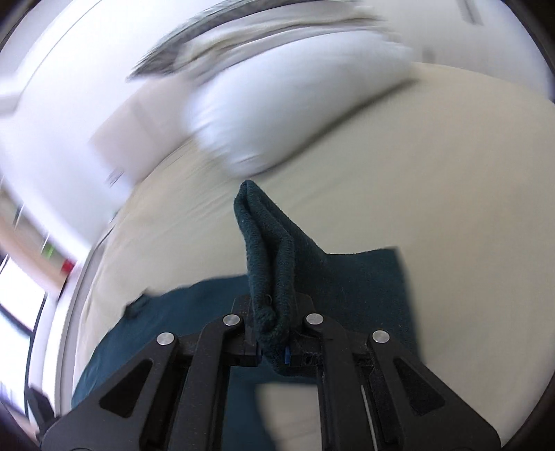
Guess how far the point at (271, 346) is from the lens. It's roughly 2.9 in from the lens.
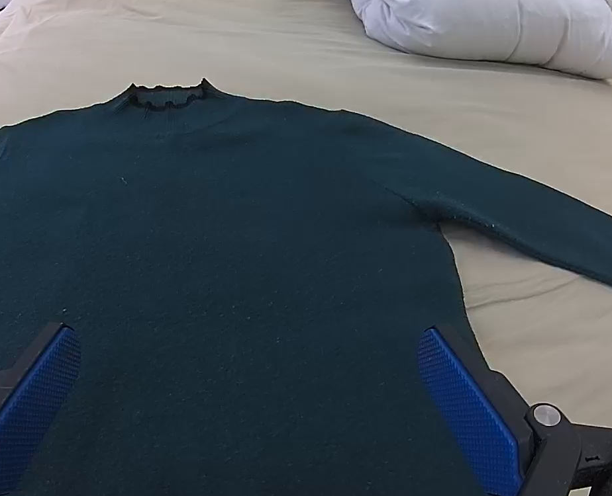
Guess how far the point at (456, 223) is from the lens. It's roughly 15.3 in from the lens.
